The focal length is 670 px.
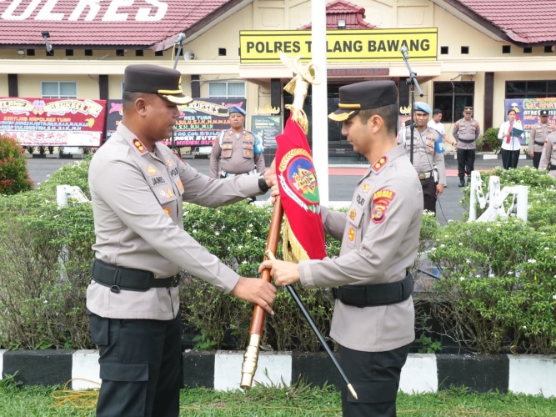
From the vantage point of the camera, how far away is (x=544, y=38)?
24.0 metres

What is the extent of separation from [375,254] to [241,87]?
23412 mm

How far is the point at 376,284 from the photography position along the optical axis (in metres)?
2.78

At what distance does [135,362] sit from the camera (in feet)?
9.38

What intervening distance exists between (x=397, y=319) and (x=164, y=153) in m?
1.34

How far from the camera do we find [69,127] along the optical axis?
22526 millimetres

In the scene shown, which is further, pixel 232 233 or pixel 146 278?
pixel 232 233

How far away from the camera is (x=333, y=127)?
23050 millimetres

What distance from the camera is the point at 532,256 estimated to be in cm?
391

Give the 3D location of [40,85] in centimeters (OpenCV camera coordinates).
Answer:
(-924, -478, 2625)

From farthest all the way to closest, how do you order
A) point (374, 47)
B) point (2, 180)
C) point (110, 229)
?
point (374, 47)
point (2, 180)
point (110, 229)

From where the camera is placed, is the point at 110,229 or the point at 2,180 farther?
the point at 2,180

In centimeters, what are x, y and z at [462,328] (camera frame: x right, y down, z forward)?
(115, 75, 418)

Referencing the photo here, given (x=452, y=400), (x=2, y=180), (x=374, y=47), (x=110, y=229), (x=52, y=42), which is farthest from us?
(x=52, y=42)

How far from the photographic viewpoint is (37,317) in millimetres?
4170

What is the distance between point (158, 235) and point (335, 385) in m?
1.77

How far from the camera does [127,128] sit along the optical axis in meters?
2.96

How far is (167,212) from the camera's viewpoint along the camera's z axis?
9.80 feet

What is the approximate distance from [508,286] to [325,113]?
2.21m

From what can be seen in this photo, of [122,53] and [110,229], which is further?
[122,53]

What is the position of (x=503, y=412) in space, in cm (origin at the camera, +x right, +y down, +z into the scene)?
(124, 113, 369)

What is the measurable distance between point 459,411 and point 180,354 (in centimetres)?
161

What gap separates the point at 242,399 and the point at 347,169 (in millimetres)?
16937
